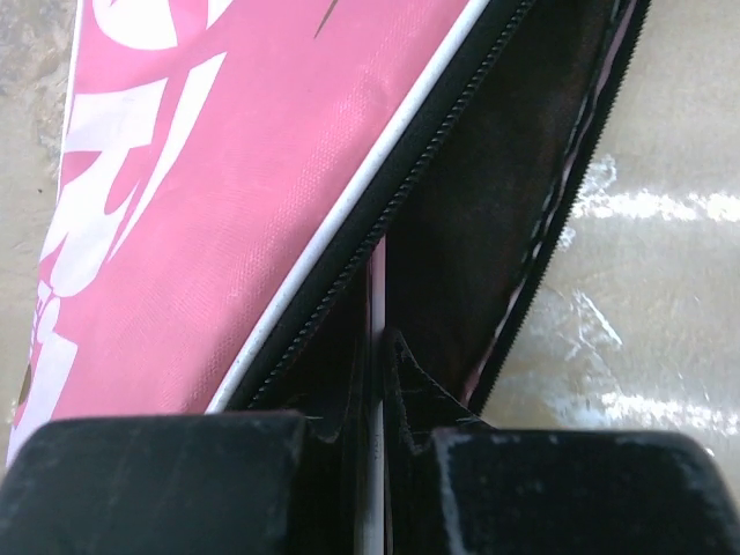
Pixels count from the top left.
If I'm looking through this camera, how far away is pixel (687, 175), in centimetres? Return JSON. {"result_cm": 15.6}
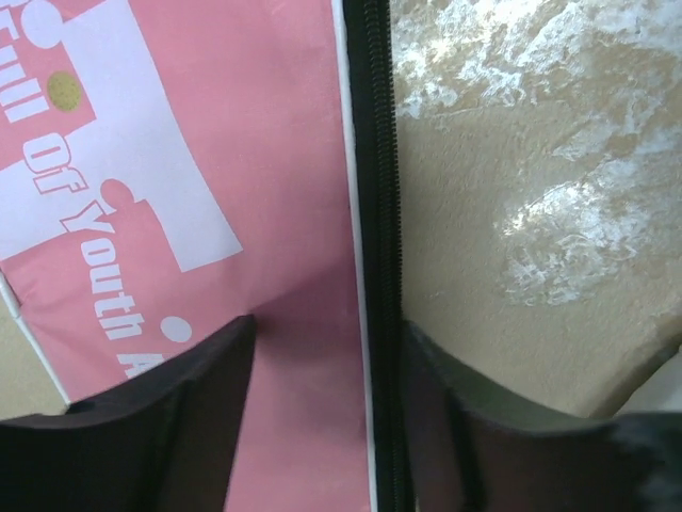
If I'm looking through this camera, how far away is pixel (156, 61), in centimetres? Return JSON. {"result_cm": 11.8}
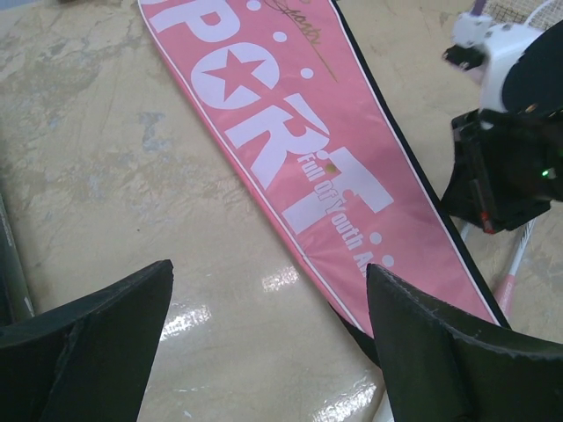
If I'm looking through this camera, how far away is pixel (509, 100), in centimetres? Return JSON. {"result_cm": 17.5}
